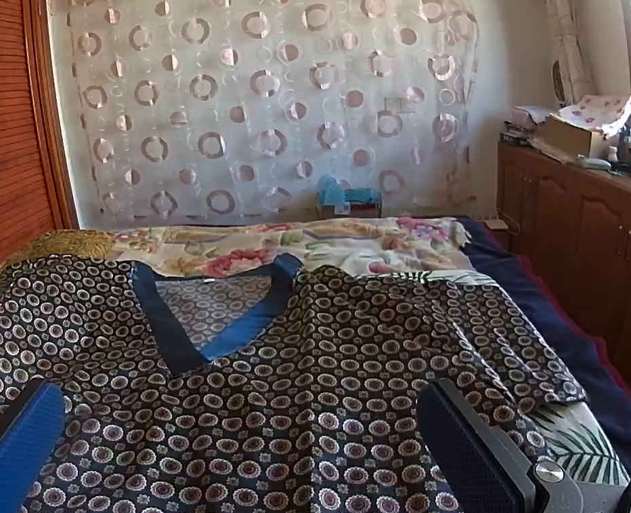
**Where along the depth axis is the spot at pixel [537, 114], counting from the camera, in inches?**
The spot at pixel [537, 114] sits about 68 inches away.

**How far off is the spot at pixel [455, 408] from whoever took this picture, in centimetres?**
Looks like 10 centimetres.

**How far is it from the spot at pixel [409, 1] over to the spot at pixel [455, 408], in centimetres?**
Approximately 215 centimetres.

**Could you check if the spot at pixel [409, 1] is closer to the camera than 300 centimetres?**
yes

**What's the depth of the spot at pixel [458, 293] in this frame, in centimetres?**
The depth is 48 centimetres.

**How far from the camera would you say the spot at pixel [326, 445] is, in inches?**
About 11 inches.

